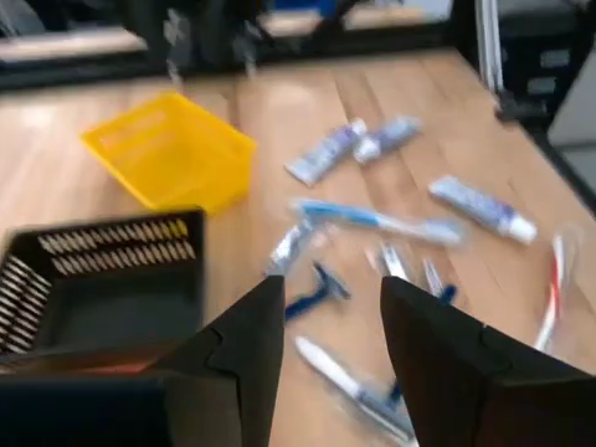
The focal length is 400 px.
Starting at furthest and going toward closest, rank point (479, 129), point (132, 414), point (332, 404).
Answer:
point (479, 129) > point (332, 404) > point (132, 414)

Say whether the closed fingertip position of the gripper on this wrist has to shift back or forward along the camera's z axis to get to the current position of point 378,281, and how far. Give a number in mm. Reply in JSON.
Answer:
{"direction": "forward", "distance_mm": 220}

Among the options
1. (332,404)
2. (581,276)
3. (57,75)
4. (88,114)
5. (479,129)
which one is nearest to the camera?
(332,404)

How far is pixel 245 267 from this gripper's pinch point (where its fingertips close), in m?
0.242

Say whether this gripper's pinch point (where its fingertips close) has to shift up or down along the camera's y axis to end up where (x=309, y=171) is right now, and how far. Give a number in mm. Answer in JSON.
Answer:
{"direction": "up", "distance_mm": 74}

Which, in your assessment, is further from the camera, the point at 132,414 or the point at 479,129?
the point at 479,129

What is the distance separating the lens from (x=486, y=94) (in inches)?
20.19

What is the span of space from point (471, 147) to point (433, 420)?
420 mm

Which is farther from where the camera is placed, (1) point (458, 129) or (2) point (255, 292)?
(1) point (458, 129)

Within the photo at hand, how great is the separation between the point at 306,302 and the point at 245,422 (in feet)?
0.834

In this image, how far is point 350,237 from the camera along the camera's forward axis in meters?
0.362

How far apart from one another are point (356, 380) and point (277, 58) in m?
0.465

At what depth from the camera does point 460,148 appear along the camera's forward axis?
44.1cm

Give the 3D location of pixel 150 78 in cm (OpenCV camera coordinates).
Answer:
(-20.9, -20.5, 57.1)

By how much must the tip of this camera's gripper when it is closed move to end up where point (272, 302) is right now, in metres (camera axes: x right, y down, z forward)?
(-0.016, -0.003, -0.021)

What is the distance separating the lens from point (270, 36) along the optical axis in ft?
1.933

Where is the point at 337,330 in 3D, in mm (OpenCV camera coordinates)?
(29, 81, 302)

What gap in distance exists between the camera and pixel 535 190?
0.394m

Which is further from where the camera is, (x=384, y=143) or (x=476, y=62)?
(x=476, y=62)

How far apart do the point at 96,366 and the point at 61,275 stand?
12.7 cm

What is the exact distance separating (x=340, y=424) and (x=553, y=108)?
2.172 feet

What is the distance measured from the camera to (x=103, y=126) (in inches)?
15.83

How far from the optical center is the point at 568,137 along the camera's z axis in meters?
1.708

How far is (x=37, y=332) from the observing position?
0.306 meters

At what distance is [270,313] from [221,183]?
305 mm

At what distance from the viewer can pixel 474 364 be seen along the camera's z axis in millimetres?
61

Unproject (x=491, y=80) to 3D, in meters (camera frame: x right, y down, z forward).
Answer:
(0.253, -0.188, 0.525)
